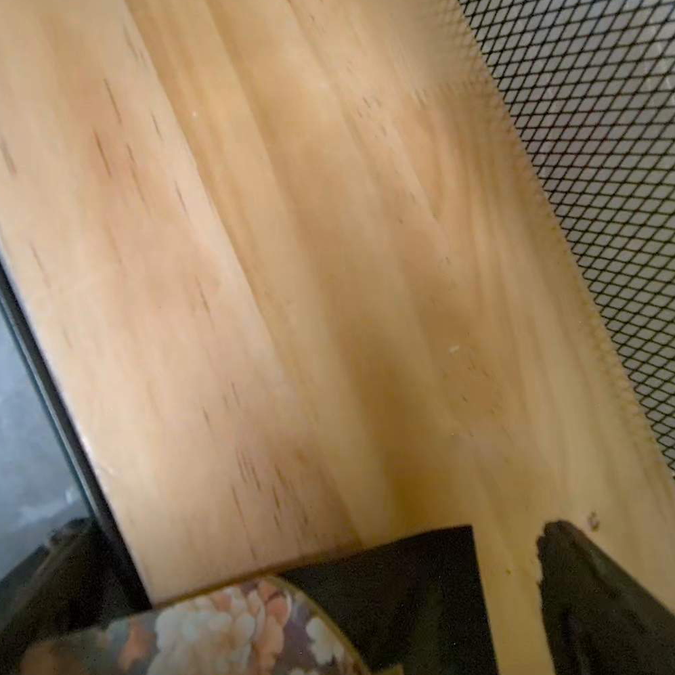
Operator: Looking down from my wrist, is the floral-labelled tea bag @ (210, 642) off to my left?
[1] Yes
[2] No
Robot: [1] Yes
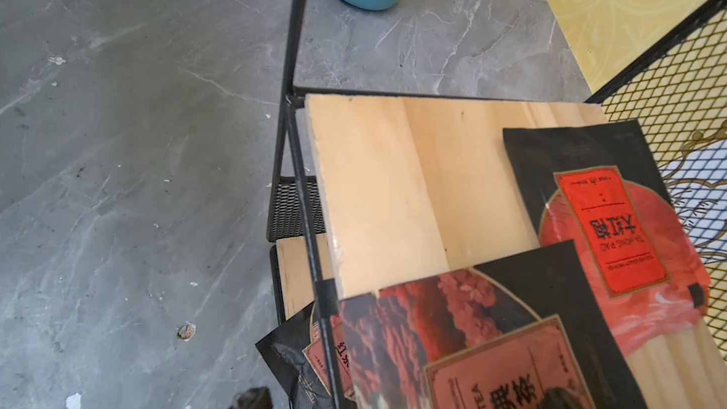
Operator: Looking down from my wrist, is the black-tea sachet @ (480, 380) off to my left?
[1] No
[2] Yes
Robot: [1] No
